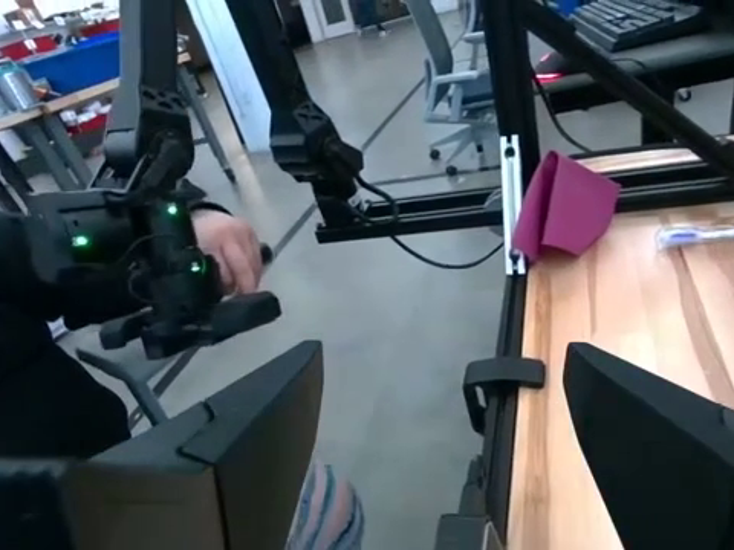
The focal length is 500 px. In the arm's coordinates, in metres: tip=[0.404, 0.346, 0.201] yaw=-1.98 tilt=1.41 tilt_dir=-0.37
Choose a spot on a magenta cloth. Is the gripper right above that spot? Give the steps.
Magenta cloth: pixel (566, 207)
Going straight down, the gripper lands: below the image
Offset right in the image ~ 0.118 m
Offset up in the image ~ 0.374 m
Image right, in the arm's axes = (cos(yaw), sin(yaw)) = (cos(-1.98), sin(-1.98)) = (-0.398, -0.917)
Image up, in the arm's axes = (-sin(yaw), cos(yaw)) = (0.917, -0.398)
Move = offset right * image right + offset up * image up = 0.118 * (-0.398, -0.917) + 0.374 * (0.917, -0.398) = (0.296, -0.257) m
Target = tip + move = (0.404, 0.346) + (0.296, -0.257) = (0.700, 0.089) m
Length of the move = sqrt(0.296**2 + (-0.257)**2) = 0.392 m
Lined up (within 0.02 m)? 0.392 >= 0.02, so no
